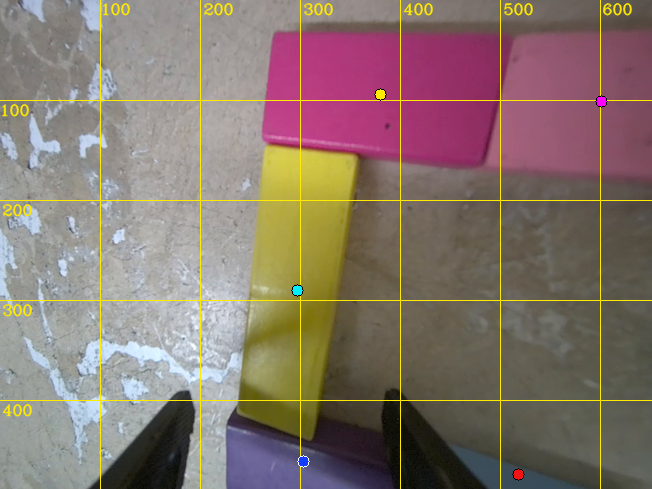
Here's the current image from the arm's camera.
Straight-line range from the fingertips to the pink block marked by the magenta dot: 11.2 cm.
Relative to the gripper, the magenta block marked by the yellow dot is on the right.
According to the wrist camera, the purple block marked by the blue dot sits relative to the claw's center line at 1.9 cm down.
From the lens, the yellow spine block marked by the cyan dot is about 9.1 cm away.
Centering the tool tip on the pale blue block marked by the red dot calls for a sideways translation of 7.4 cm to the right.
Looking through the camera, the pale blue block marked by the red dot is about 9.1 cm away.
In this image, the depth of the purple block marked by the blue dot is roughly 9.9 cm.
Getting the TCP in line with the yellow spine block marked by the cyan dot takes 0.3 cm to the right and 3.5 cm up.
